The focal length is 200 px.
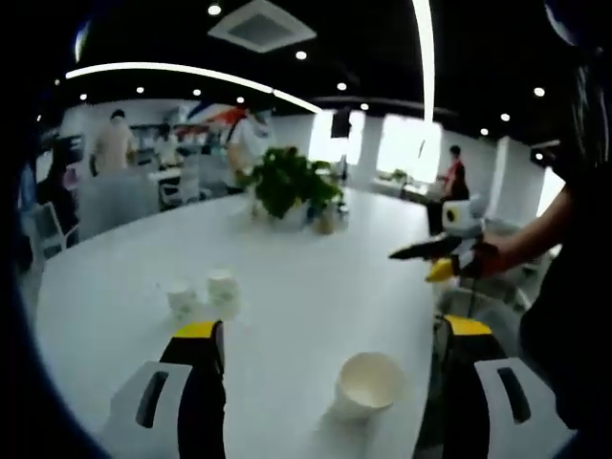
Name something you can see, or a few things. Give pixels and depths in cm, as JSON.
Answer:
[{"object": "potted plant", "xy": [289, 183], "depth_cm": 66.4}, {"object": "white paper cup", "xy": [369, 385], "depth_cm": 16.4}, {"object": "long white table", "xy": [306, 287], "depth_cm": 46.8}]

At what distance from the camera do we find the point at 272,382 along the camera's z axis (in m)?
0.231

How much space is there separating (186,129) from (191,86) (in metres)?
1.140

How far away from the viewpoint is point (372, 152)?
492.9 cm

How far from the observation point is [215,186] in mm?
1685

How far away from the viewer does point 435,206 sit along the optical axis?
2.654 meters

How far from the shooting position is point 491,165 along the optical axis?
3719 mm

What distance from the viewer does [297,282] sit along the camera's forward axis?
48.2cm

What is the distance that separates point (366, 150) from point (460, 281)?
15.465ft

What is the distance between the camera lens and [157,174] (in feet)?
6.669

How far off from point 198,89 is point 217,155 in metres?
3.222

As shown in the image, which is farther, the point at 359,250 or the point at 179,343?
the point at 359,250

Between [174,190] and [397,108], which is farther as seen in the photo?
[397,108]

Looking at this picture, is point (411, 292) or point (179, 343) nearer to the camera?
point (179, 343)

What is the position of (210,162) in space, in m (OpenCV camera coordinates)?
(-1.458, -0.909, 2.121)

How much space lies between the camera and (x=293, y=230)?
778 millimetres

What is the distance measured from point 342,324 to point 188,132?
535.5cm

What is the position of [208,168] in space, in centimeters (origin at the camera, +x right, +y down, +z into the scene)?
(-144.9, -80.8, 208.5)
